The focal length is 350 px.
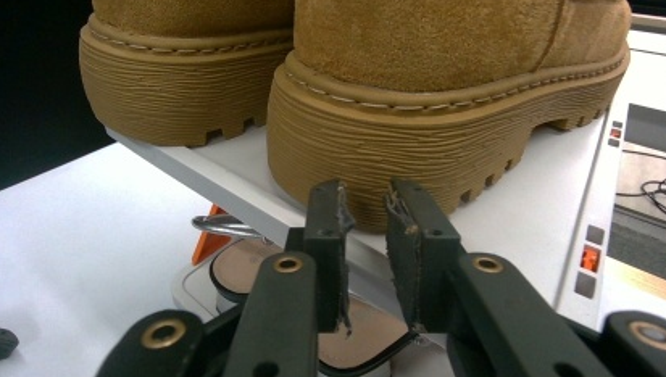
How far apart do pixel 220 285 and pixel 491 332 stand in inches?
8.29

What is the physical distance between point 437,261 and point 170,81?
0.417ft

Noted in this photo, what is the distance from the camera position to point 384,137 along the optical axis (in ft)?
0.350

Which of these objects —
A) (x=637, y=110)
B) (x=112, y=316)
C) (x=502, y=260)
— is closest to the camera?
(x=502, y=260)

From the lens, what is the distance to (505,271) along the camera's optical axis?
66 millimetres

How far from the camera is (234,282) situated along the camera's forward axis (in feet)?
0.773

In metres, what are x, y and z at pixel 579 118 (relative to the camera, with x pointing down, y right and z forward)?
(-0.037, 0.128, 0.180)

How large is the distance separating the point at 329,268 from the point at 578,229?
0.097 m

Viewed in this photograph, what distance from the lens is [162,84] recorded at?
5.61 inches

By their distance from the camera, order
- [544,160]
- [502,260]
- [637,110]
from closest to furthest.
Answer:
[502,260]
[544,160]
[637,110]

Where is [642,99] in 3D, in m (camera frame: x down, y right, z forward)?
(-0.348, 1.201, 1.344)

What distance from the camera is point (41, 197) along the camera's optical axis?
0.387 metres

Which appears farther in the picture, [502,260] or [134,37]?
[134,37]

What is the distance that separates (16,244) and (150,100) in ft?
1.009

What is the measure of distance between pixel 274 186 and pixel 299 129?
0.108ft

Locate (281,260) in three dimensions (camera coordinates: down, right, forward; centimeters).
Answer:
(1.4, -1.0, 7.0)

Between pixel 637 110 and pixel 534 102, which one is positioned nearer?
pixel 534 102

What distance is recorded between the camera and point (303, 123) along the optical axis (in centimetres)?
11.4

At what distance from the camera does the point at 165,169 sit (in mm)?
161

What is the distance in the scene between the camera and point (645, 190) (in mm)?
1498

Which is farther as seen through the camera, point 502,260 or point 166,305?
point 166,305

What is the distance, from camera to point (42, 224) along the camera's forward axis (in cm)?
35.4

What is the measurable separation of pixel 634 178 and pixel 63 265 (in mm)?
2051
